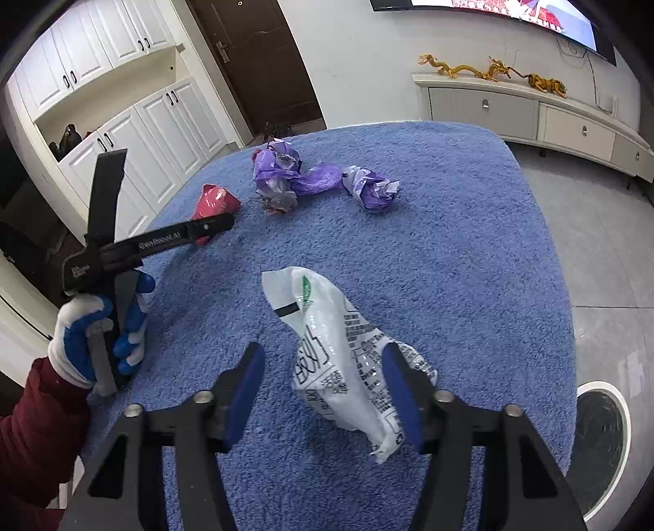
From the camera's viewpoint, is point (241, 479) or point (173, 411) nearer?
point (173, 411)

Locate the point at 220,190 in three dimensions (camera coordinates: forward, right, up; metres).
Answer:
(0.253, -0.116, 0.106)

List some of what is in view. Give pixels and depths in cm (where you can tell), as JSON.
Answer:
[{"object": "round white-rimmed bin", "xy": [613, 449]}, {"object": "crumpled white plastic bag", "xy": [348, 360], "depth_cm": 10.9}]

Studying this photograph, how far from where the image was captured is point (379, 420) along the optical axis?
10.2 cm

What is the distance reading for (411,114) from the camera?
1169mm

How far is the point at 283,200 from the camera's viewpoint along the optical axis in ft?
0.755

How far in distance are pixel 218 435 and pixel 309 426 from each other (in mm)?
77

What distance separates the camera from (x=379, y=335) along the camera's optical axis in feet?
0.420

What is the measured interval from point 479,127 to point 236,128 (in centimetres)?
233.0

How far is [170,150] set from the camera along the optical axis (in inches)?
58.46

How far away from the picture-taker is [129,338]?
175 mm

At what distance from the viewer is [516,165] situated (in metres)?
0.201

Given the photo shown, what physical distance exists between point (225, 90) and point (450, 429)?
261.9 centimetres

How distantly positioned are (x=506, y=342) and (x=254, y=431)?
163mm

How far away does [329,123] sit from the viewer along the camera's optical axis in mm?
1398

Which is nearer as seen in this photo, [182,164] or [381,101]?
[381,101]

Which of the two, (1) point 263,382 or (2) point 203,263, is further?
(2) point 203,263

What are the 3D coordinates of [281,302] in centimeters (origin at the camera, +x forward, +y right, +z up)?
(13.5, -2.2, -1.0)
